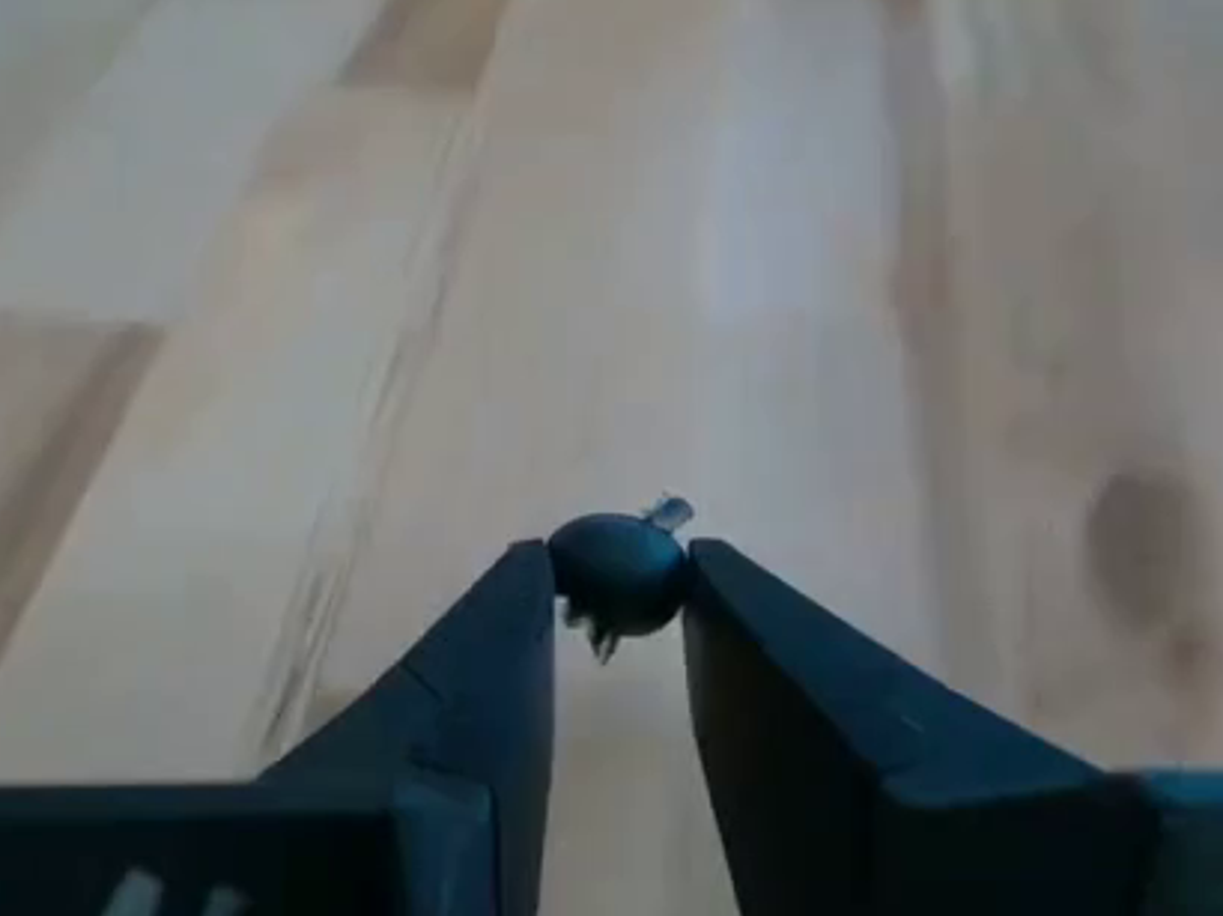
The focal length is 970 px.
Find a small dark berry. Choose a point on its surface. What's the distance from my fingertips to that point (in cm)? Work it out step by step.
Where the fingertips would meet: at (632, 583), depth ≈ 10.9 cm
Small dark berry: at (612, 571), depth ≈ 10.2 cm
Forward = object depth − fingertip depth = 10.2 − 10.9 = -0.7 cm
Right of the fingertips ≈ -0.3 cm
Down from the fingertips ≈ -0.2 cm
Total distance = √(forward² + right² + down²) = √((-0.7)² + (-0.3)² + (-0.2)²) = 0.8 cm
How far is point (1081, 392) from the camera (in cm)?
15.1
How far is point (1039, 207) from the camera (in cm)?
17.7
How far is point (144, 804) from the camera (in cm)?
3.5
